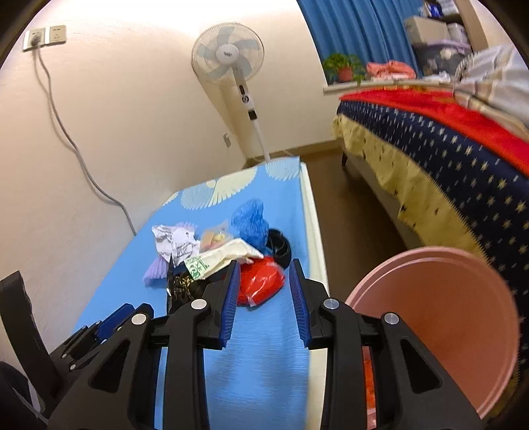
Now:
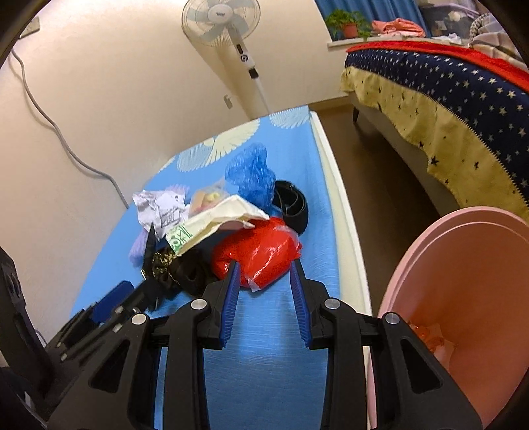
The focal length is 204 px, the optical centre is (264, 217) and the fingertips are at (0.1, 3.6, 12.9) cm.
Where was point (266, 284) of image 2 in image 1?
[261, 301]
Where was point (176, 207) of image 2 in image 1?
[188, 242]
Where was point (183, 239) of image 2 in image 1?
[199, 268]
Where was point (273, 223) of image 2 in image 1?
[266, 260]
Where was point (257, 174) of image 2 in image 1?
[256, 224]
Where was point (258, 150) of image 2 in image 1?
[257, 204]
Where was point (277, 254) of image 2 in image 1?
[268, 281]
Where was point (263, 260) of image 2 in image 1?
[258, 285]
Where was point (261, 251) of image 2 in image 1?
[257, 279]
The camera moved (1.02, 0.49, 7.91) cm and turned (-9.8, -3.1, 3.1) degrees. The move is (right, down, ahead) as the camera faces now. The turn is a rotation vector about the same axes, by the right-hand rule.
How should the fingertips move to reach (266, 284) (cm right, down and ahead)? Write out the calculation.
Same point in image 1: (261, 301)
Lens distortion: too large to triangulate
Estimated depth ≈ 15.7 cm
Right of the camera ≈ 0.1 cm
Down from the camera ≈ 5.4 cm
From the fingertips = (right, down, depth) - fingertips = (0.1, 5.4, 15.7) - (0.1, 3.6, 12.9) = (0.0, 1.8, 2.8) cm
Would closing now pinch that exact spot? no
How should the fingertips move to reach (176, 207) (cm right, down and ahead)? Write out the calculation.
Same point in image 1: (188, 242)
Lens distortion: too large to triangulate
Estimated depth ≈ 25.9 cm
Right of the camera ≈ -12.0 cm
Down from the camera ≈ -1.3 cm
From the fingertips = (right, down, depth) - fingertips = (-12.0, -1.3, 25.9) - (0.1, 3.6, 12.9) = (-12.1, -4.9, 13.0) cm
Would closing now pinch that exact spot? no
